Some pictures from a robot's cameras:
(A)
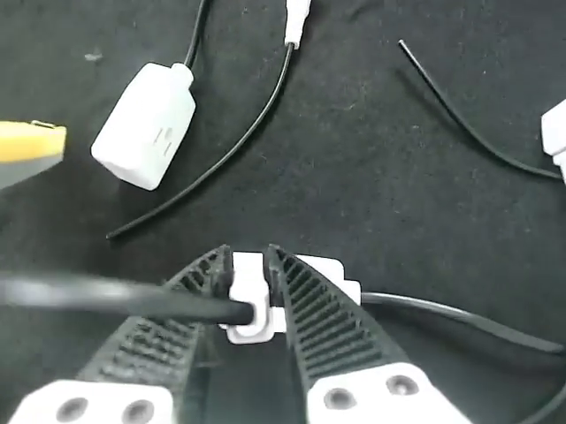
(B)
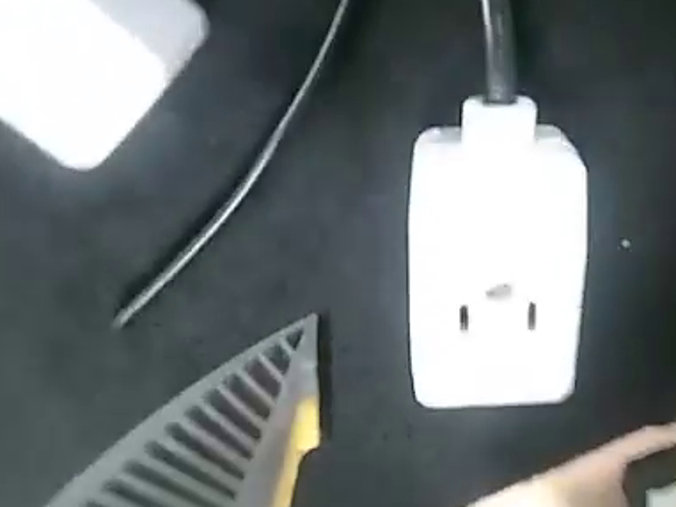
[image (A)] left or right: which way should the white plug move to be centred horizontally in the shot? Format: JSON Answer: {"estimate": "right"}
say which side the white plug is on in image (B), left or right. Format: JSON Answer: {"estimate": "right"}
